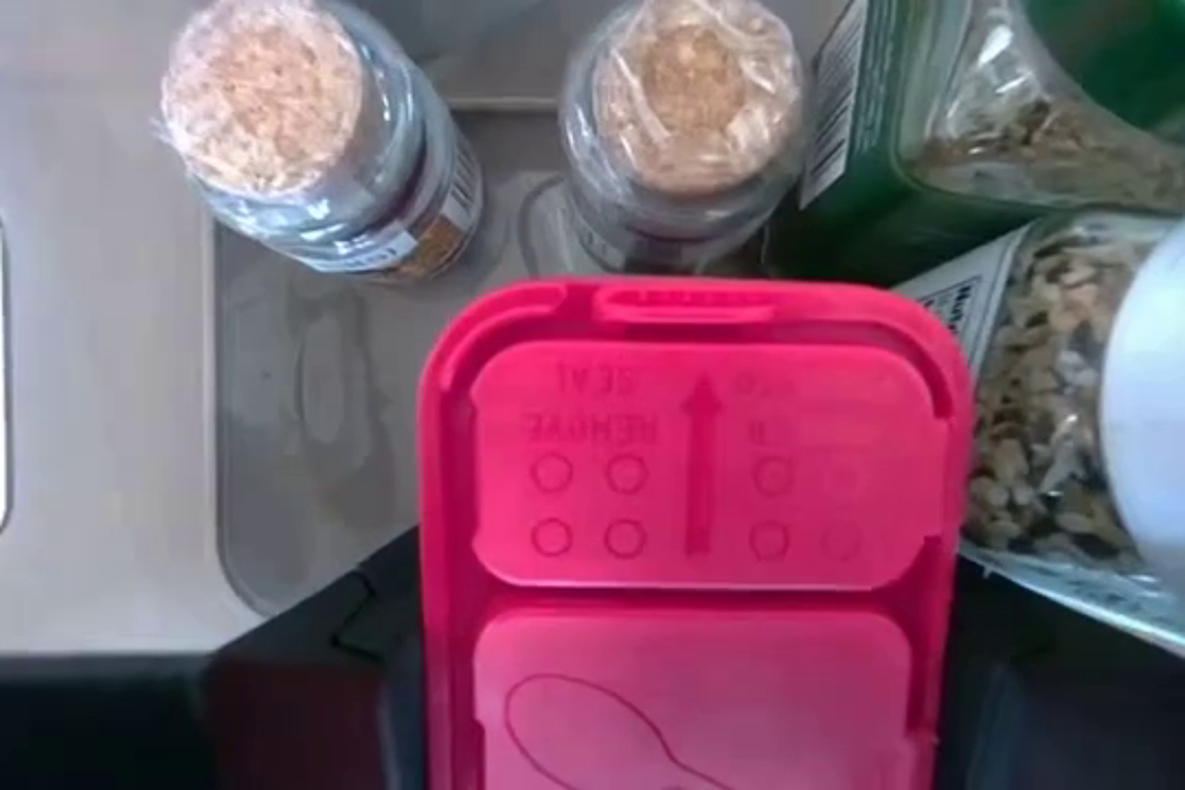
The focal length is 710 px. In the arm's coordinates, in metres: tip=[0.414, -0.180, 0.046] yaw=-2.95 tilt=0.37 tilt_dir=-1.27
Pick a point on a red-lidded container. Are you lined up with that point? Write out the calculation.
Red-lidded container: pixel (690, 527)
Going straight down, the gripper lands at: (654, 512)
Error right in the picture ~ 0.001 m
Error up in the picture ~ 0.007 m (measured parallel to the ground, though from here the point appears below the landing spot)
Picture right, in the arm's axes = (cos(yaw), sin(yaw)) = (cos(-2.95), sin(-2.95)) = (-0.982, -0.190)
Picture up, in the arm's axes = (-sin(yaw), cos(yaw)) = (0.190, -0.982)
Move = error right * picture right + error up * picture up = 0.001 * (-0.982, -0.190) + 0.007 * (0.190, -0.982) = (0.000, -0.007) m
New position = tip + move = (0.414, -0.180) + (0.000, -0.007) = (0.414, -0.187) m
Distance to move = sqrt(0.000**2 + (-0.007)**2) = 0.007 m
Lined up (within 0.02 m)? 0.007 < 0.02, so yes
